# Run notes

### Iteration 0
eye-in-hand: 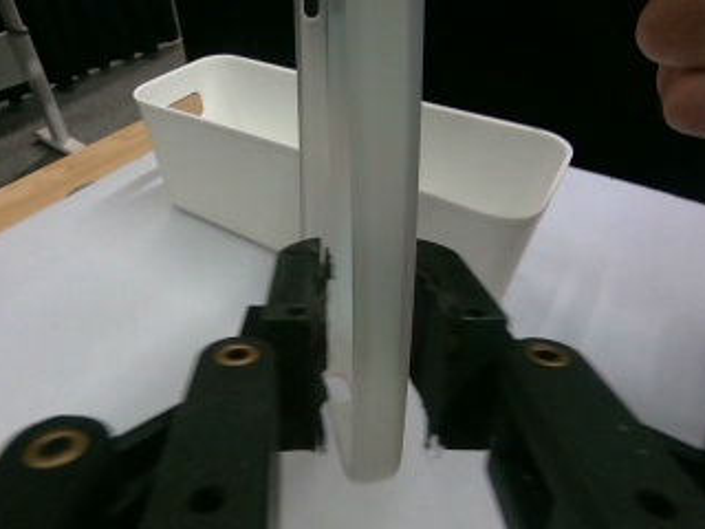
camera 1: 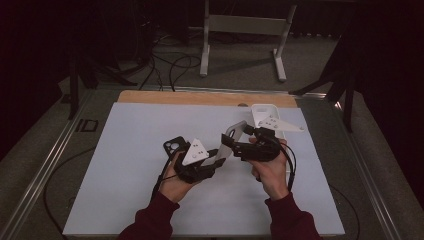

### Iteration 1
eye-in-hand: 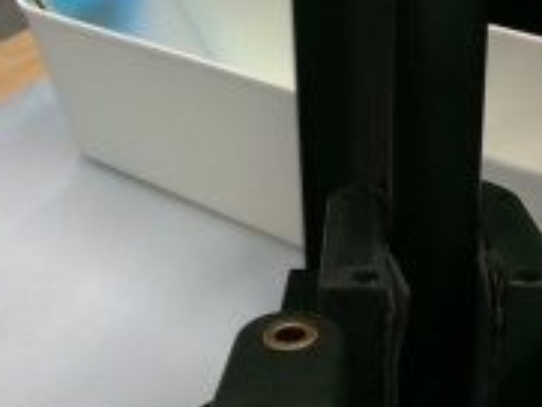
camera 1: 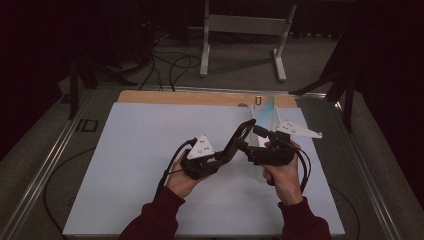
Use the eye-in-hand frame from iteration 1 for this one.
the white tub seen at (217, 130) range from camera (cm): 29.5
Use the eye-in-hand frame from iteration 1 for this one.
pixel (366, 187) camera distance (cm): 10.5
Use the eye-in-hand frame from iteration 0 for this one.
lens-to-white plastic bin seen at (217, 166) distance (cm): 31.2
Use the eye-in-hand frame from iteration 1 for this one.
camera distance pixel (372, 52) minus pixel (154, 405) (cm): -14.7
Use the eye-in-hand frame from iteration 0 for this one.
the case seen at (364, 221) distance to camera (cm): 6.6
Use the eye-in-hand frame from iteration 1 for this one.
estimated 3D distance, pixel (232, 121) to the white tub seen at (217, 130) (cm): 1.3
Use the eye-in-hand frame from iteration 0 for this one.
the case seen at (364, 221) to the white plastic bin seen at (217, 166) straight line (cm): 26.9
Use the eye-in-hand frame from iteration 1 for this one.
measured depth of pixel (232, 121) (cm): 28.5
